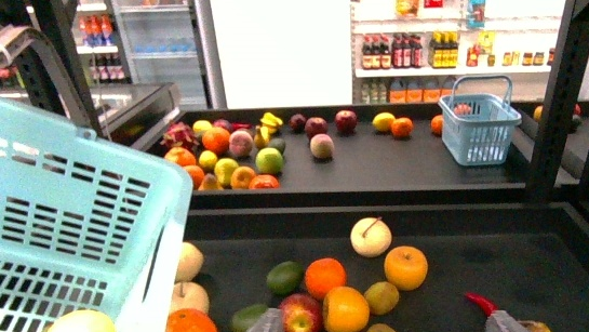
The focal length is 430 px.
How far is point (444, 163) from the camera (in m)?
1.382
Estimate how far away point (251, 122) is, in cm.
170.4
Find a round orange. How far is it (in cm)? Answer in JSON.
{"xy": [344, 305], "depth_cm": 73.5}
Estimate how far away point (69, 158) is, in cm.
50.8
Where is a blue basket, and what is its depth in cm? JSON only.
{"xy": [477, 136], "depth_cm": 131.2}
